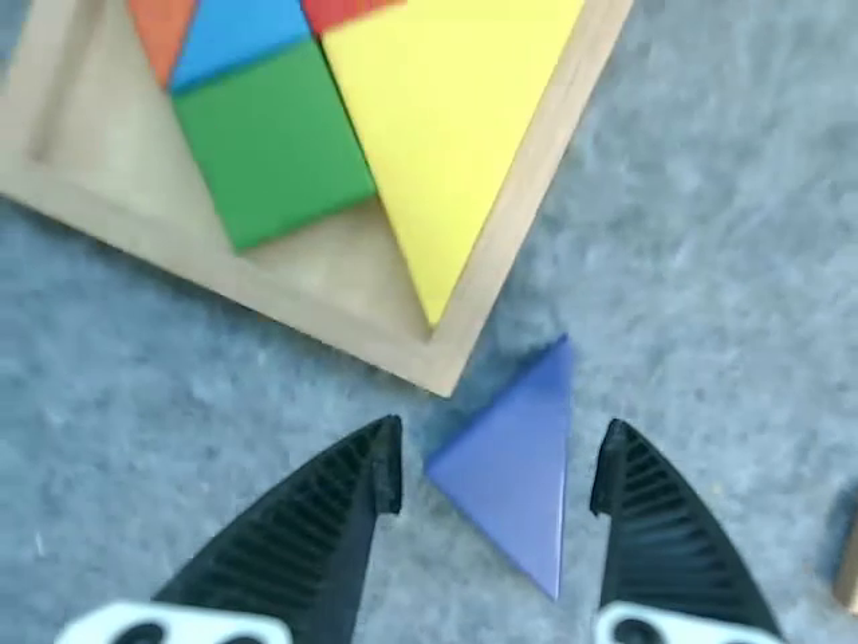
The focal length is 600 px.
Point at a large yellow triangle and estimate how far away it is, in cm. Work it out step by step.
Location: (443, 79)
Opposite edges: (340, 86), (509, 163)
Size in the image = sqrt((509 - 340)**2 + (163 - 86)**2) = 186 px
Physical size ~ 4.1 cm
Distance = focal length * physical size / size in the image = 600 * 4.1 / 186 = 13.2 cm
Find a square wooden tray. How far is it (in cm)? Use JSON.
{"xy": [94, 153], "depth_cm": 14.3}
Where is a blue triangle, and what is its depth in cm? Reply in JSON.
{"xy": [502, 470], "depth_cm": 14.2}
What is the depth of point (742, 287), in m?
0.15
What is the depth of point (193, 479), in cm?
15.4
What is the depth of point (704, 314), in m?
0.15
